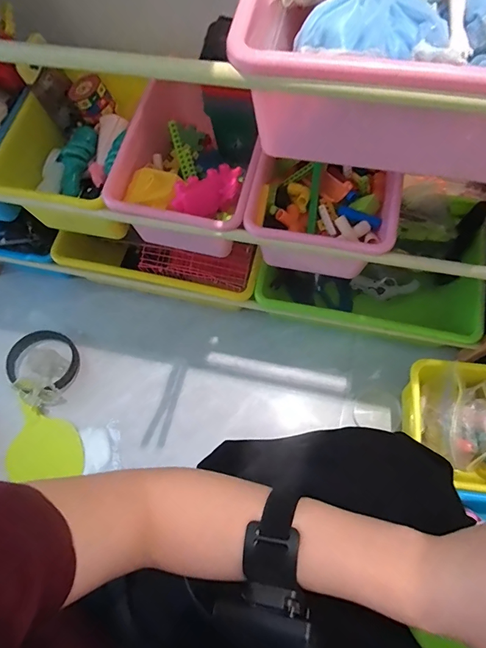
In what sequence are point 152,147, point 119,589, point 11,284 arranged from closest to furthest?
point 119,589 < point 152,147 < point 11,284

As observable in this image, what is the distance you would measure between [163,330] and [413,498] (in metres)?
0.571

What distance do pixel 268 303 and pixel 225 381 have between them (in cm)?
17.7

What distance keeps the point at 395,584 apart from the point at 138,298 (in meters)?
0.720

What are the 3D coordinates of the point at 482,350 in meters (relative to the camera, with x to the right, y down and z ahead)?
(0.402, 0.044, 0.649)

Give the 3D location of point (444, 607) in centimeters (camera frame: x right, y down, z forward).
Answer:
(10.7, 15.1, 20.2)

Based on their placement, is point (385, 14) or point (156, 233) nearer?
point (385, 14)

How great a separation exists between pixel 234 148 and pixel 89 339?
49.3cm

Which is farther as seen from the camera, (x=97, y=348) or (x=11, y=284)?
(x=11, y=284)

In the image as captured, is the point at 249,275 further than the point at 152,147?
Yes

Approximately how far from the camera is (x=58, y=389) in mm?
747

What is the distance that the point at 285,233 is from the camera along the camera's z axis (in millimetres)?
501

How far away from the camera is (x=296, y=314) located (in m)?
0.700

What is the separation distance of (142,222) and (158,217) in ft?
0.087

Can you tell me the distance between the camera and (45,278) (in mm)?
876

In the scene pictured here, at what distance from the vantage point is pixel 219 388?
75.0 cm

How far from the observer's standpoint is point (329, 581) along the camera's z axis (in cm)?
23.4

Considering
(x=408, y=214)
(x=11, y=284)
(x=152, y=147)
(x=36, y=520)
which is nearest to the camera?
(x=36, y=520)

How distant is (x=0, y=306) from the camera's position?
876 mm

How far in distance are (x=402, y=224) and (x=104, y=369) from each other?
2.101 ft

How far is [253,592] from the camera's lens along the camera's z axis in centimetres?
25.5

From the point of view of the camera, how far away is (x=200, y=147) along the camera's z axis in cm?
66.3

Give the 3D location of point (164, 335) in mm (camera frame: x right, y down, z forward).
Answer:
(-165, 25, 816)
